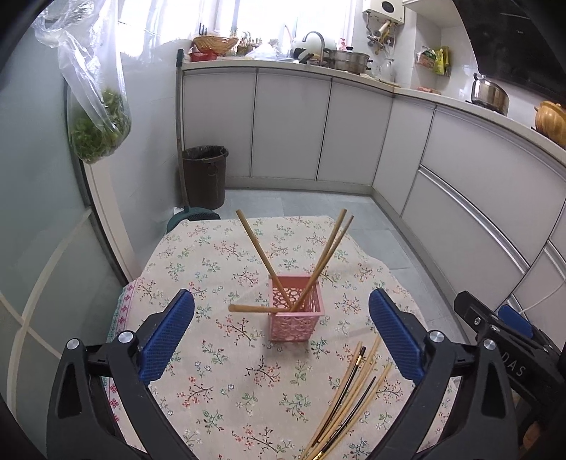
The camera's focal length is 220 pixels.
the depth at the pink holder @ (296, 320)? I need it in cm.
29.6 cm
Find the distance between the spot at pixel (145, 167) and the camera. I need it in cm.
68.0 cm
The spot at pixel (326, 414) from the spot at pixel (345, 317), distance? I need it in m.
0.195 m
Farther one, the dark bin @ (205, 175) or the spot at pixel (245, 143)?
the spot at pixel (245, 143)
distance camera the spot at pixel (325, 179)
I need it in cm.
134.2 cm
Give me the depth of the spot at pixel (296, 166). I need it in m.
1.270 m
